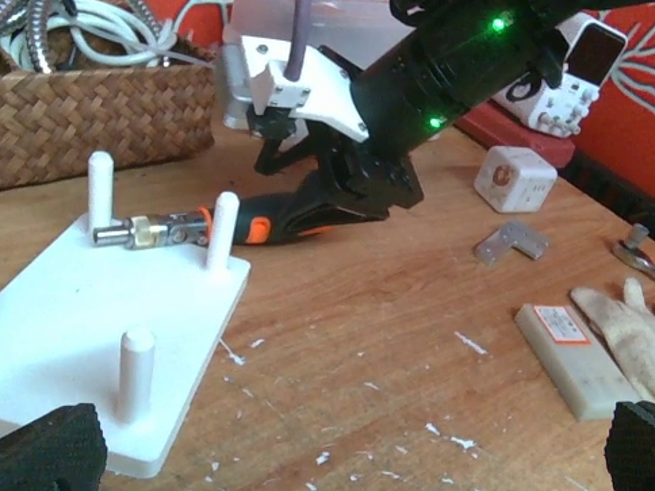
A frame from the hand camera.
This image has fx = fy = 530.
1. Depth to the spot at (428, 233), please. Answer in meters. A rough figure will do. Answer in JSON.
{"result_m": 0.50}
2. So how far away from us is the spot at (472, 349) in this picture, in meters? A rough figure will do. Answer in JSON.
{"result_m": 0.38}
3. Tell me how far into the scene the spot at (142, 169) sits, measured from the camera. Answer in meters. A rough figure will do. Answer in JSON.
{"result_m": 0.46}
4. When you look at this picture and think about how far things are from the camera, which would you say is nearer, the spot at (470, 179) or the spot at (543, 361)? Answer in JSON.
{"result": "spot at (543, 361)"}
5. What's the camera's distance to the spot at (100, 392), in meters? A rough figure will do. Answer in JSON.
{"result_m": 0.26}
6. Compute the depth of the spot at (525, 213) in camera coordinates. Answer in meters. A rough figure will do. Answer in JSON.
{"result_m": 0.58}
